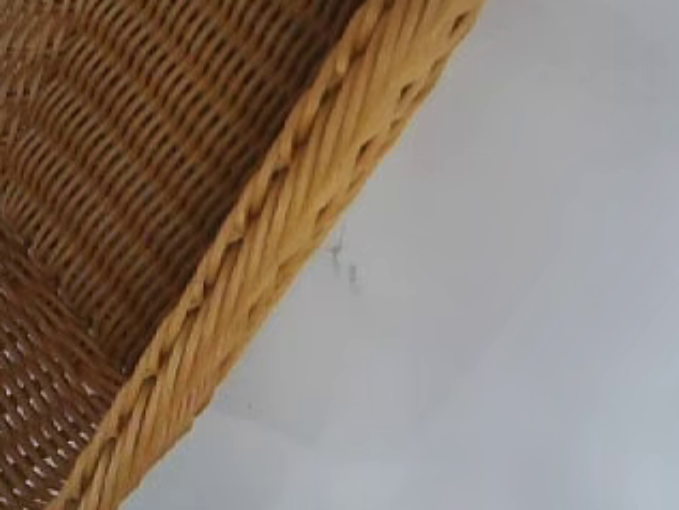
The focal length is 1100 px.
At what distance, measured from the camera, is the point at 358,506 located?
0.34 m

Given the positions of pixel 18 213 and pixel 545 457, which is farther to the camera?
pixel 18 213

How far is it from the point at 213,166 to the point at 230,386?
0.07 m

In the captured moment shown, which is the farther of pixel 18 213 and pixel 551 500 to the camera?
pixel 18 213

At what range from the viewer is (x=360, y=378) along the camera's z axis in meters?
0.33

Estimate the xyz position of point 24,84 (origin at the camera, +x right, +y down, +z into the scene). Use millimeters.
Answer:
(-110, -60, 383)

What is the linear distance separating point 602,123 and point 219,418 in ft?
0.52

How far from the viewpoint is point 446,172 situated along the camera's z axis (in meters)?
0.31

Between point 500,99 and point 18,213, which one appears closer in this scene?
point 500,99

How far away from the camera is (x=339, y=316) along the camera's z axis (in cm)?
33.3

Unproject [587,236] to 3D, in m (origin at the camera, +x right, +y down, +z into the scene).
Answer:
(0.065, -0.005, 0.288)

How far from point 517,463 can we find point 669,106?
0.10 metres

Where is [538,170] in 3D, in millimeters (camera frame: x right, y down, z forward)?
(54, -23, 294)

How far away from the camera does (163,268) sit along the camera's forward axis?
0.36 meters

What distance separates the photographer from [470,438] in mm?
313

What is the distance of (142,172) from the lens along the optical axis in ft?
1.19

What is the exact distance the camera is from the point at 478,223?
1.001 feet

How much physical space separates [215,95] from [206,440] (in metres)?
0.11

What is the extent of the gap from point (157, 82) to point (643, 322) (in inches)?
6.78

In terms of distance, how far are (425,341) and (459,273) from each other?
2.3cm

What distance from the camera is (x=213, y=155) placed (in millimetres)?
347
